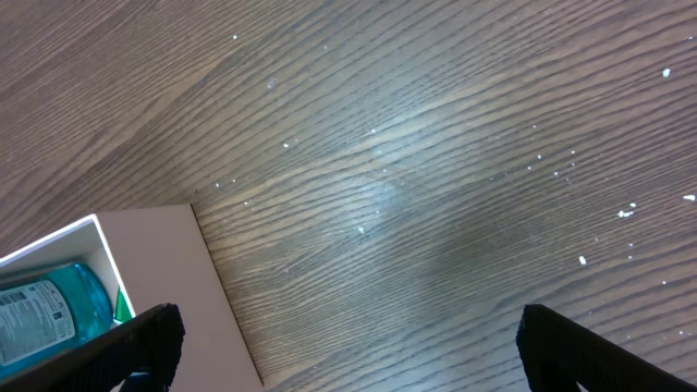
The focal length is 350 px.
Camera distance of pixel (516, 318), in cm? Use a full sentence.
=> Pixel (516, 318) sits 27.8 cm from the camera.
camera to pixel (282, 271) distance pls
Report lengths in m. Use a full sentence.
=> Seen from the camera, pixel (282, 271) lies at a depth of 0.318 m.
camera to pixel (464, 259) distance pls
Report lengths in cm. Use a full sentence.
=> Relative to the camera, pixel (464, 259) sits at a depth of 28.4 cm.
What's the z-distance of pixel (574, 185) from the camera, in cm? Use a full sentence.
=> From the viewpoint of this photo, pixel (574, 185) is 26.5 cm away.
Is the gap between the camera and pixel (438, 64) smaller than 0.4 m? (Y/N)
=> Y.
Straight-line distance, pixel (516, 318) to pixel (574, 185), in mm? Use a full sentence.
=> The straight-line distance between pixel (516, 318) and pixel (574, 185) is 112 mm.
